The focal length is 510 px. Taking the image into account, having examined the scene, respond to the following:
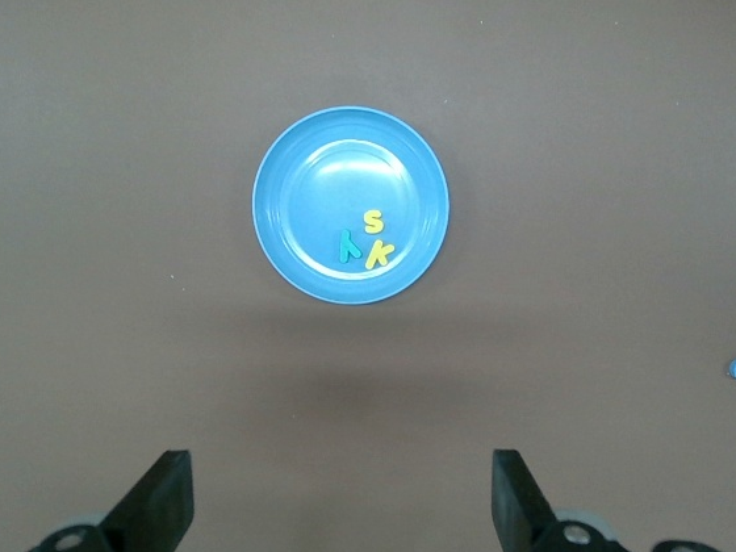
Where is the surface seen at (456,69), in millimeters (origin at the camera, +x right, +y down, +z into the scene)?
(90, -210, 511)

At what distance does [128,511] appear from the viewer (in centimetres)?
11.7

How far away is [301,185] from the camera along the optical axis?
20.67 inches

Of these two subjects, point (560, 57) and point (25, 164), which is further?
point (25, 164)

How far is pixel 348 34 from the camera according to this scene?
1.672 ft

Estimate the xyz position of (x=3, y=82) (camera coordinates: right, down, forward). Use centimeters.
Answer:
(-37.9, -20.2, 52.8)

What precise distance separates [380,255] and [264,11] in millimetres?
274

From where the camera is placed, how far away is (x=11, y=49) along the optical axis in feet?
1.716

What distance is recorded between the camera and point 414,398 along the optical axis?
1.839ft

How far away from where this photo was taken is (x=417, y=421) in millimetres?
564

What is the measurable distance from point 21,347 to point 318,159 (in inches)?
15.43

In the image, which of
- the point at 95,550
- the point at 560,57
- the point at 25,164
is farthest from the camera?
the point at 25,164

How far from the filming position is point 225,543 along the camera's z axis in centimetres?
59.3

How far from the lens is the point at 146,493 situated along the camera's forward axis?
4.91 inches

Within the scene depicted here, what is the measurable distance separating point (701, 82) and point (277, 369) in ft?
1.747

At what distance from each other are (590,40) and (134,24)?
18.22 inches

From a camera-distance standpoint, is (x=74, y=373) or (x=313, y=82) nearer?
(x=313, y=82)

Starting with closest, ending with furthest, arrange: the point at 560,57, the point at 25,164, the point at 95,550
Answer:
1. the point at 95,550
2. the point at 560,57
3. the point at 25,164

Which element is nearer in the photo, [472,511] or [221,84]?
[221,84]

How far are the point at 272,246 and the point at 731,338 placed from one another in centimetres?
49.9

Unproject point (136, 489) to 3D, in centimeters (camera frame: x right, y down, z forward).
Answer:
(-5.8, 5.3, 12.7)

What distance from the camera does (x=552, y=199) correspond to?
525 mm

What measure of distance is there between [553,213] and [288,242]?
0.278 m
